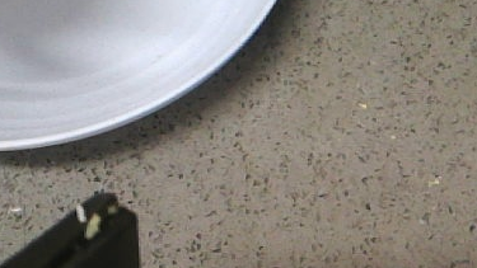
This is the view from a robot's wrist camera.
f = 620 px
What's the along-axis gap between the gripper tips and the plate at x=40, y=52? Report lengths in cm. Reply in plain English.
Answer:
Roughly 15.9 cm.
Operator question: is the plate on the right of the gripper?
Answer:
No.
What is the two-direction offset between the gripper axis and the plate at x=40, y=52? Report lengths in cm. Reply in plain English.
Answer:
You'd move 12.5 cm to the left and 2.1 cm down.
